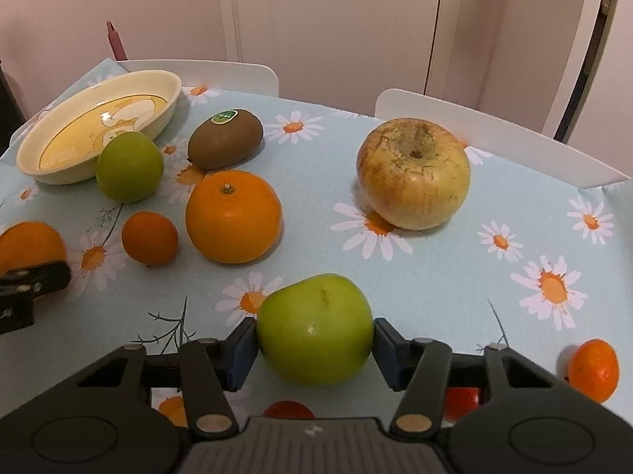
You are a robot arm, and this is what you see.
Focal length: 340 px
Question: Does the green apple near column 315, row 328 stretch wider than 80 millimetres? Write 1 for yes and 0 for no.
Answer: 0

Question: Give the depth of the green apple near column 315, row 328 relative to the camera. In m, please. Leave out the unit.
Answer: 0.115

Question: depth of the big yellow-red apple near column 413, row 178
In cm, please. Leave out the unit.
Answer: 17.9

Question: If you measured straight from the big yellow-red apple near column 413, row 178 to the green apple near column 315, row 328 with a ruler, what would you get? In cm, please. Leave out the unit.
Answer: 10.7

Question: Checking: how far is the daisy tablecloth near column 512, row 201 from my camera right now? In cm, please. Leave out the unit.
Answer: 23.9

